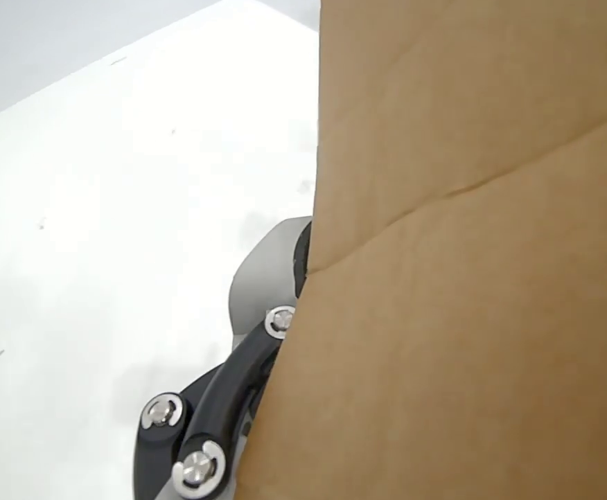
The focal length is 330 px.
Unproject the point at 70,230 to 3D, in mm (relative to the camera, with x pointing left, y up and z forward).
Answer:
(207, 17, 298)

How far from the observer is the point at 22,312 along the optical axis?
0.829 ft

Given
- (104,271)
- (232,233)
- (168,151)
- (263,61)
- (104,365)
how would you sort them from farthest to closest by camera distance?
(263,61) → (168,151) → (232,233) → (104,271) → (104,365)

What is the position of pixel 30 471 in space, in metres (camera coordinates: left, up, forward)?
(0.175, -0.142, 0.205)

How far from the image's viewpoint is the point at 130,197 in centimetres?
33.4

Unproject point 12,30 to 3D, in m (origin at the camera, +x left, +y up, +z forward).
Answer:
(1.263, 0.947, 1.377)

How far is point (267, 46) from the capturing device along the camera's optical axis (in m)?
0.567

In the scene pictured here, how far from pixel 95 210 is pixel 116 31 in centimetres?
179.7

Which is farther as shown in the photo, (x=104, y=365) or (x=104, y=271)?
(x=104, y=271)

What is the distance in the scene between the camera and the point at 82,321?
0.262 m

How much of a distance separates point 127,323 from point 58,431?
8.4cm

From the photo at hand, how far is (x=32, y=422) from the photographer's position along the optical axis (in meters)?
0.219

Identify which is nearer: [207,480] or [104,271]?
[207,480]

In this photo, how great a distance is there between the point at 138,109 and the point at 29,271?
228 mm

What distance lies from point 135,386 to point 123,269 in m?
0.100

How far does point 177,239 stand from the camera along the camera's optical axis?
32.4cm

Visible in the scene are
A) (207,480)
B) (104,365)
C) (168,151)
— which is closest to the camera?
(207,480)

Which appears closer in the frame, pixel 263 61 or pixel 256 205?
pixel 256 205

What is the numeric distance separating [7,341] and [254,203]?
0.242 m

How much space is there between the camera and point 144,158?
36.5cm

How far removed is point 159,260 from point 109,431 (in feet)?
0.461

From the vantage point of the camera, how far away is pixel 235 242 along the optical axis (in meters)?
0.343

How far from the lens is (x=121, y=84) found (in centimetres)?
41.3
